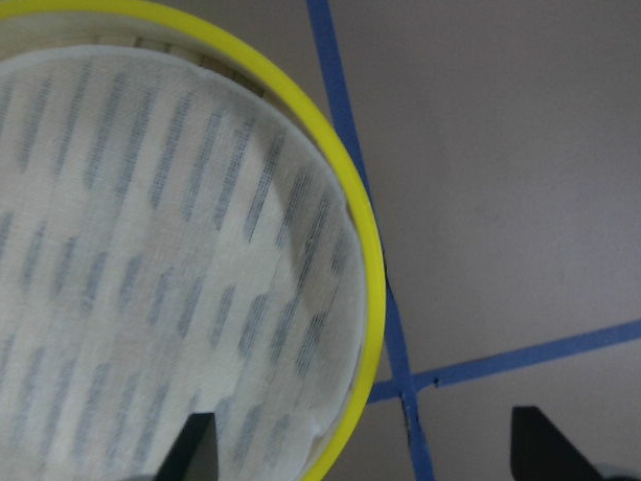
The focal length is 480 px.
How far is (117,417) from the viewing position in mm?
219

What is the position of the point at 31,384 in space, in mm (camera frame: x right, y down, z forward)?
(-129, 64, 217)

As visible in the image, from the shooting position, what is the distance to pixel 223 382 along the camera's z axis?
0.22m

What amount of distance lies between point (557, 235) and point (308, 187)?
0.414ft

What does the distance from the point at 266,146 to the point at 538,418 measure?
146 millimetres

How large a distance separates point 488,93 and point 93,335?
0.697 feet

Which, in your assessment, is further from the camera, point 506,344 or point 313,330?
point 506,344

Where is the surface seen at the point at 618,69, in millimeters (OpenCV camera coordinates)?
(143, -82, 228)

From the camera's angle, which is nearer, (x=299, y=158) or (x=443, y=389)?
(x=299, y=158)

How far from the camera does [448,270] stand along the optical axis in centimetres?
23.7

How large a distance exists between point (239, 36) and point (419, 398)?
19.5cm

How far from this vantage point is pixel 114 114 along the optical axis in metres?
0.21

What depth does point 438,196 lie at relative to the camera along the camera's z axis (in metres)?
0.23

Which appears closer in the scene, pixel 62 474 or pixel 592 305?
pixel 62 474

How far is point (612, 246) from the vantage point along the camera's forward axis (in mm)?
238

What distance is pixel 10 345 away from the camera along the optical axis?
0.21m

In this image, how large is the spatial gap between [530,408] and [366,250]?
3.44 inches

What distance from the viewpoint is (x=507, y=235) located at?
9.28 inches

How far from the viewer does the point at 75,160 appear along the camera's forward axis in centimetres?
20.8

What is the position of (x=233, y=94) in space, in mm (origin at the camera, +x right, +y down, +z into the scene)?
(-37, -63, 209)

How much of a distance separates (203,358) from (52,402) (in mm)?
70
